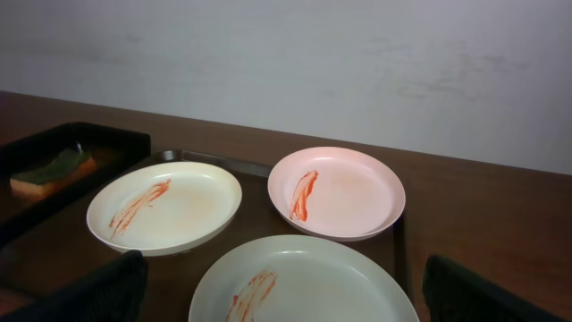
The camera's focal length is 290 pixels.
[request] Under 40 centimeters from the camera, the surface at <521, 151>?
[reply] No.
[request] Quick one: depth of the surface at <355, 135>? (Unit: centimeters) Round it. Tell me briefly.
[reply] The range from the camera to the surface at <355, 135> is 61 centimeters.
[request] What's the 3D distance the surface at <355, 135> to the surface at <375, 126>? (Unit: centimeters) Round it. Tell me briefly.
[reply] A string stretched from the surface at <355, 135> to the surface at <375, 126> would measure 5 centimeters.
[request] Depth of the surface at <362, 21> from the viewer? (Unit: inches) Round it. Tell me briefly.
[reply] In camera coordinates, the surface at <362, 21> has a depth of 20 inches.
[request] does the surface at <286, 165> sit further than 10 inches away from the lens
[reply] Yes.
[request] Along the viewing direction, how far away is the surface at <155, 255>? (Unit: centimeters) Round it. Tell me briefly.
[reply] From the lens, the surface at <155, 255> is about 31 centimeters away.
